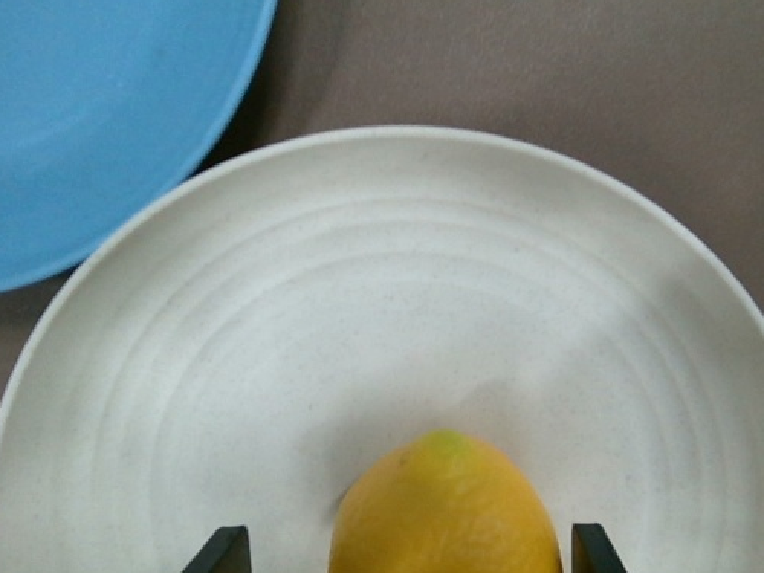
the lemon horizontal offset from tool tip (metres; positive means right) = +0.009
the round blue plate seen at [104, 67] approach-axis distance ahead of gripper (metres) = 0.015
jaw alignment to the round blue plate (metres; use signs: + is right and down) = [-0.085, -0.130]
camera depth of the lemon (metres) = 0.130
